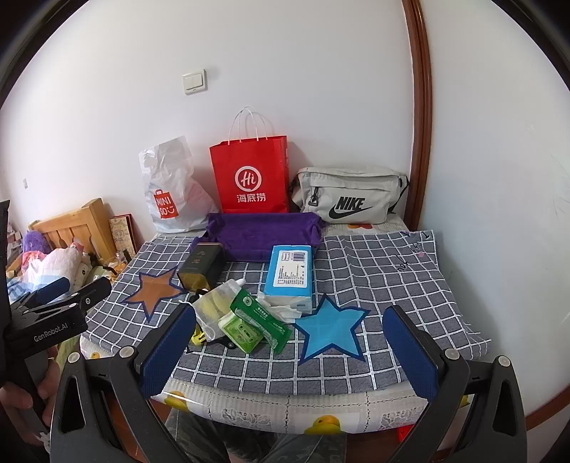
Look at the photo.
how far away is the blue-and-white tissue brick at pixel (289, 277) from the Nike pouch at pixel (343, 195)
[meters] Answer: About 0.351 meters.
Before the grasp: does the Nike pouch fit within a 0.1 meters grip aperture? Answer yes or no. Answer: No.
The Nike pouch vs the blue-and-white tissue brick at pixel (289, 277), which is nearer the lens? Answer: The blue-and-white tissue brick.
